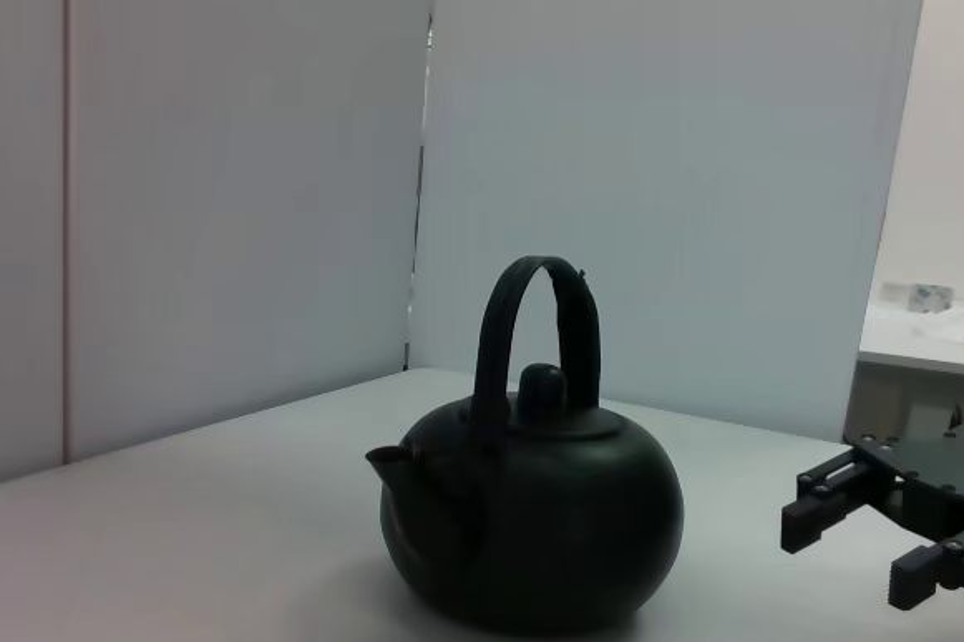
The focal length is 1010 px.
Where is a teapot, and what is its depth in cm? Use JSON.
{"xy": [533, 501], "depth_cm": 39.2}
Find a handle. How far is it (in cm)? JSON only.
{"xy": [576, 311], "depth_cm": 45.9}
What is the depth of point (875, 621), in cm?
47.6
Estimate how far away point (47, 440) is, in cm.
57.8
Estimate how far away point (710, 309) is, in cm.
84.3
